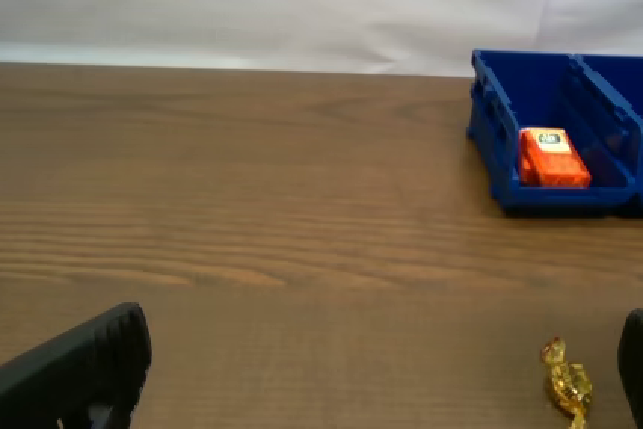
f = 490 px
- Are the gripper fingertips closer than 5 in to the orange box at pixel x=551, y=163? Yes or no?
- No.
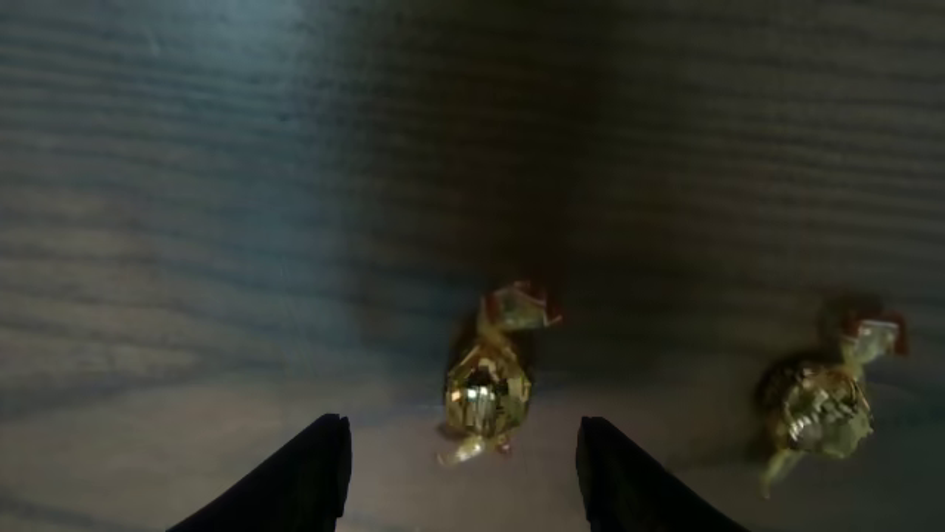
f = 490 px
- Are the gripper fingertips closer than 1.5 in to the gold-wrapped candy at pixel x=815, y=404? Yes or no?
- No.
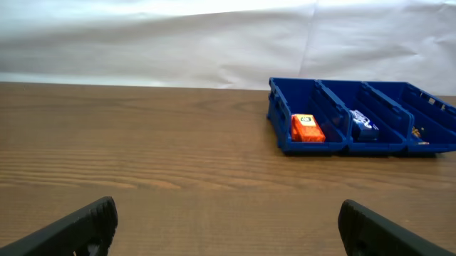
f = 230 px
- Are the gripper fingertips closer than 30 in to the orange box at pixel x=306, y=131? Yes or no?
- Yes.
